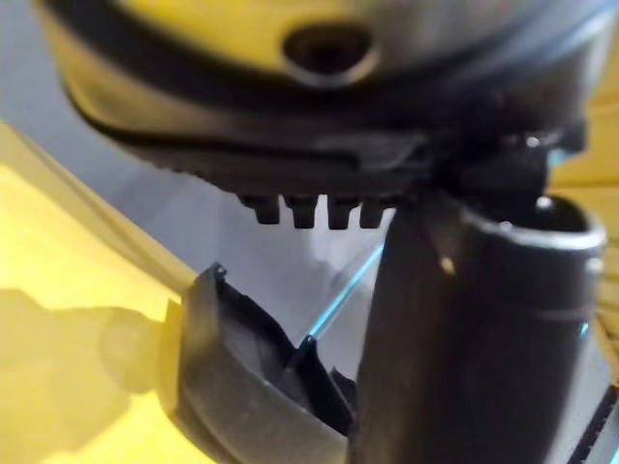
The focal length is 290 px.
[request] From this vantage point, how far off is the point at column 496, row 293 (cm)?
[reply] roughly 4.5 centimetres
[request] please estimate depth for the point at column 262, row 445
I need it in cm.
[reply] roughly 11.7 centimetres
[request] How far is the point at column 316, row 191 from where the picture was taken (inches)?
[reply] roughly 2.7 inches
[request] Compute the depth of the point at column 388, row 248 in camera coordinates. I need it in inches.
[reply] roughly 2.7 inches
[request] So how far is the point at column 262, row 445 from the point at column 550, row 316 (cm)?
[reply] roughly 12.0 centimetres
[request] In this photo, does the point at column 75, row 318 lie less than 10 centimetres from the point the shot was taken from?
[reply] no
